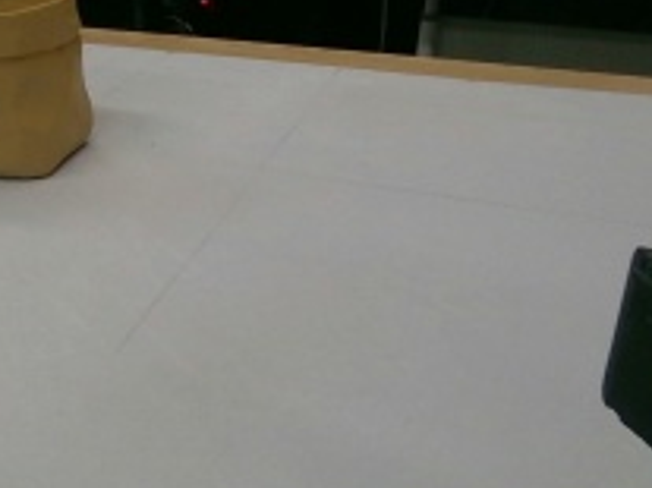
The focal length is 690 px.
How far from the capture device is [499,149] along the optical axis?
13.63 inches

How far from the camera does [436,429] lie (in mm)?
194

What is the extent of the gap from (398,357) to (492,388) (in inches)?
1.11

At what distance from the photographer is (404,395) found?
20.4 centimetres

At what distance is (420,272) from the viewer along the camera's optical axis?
0.257 m

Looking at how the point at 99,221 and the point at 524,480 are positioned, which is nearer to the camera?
the point at 524,480

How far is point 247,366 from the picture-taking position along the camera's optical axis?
0.208 metres

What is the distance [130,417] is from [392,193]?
16.1 cm

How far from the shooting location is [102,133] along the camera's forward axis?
34.9cm

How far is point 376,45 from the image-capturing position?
175.9 cm

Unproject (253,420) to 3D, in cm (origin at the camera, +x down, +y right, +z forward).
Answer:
(4.9, -2.1, 19.1)

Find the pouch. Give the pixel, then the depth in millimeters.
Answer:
(1, 77), 274 millimeters

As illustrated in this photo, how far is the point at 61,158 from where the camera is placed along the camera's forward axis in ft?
1.009

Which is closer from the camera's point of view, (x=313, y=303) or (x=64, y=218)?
(x=313, y=303)

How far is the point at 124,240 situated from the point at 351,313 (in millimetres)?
95

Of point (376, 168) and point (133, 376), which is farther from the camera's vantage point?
point (376, 168)

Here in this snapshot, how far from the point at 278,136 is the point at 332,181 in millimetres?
53

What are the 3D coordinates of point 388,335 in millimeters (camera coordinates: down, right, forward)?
(29, 19, 225)
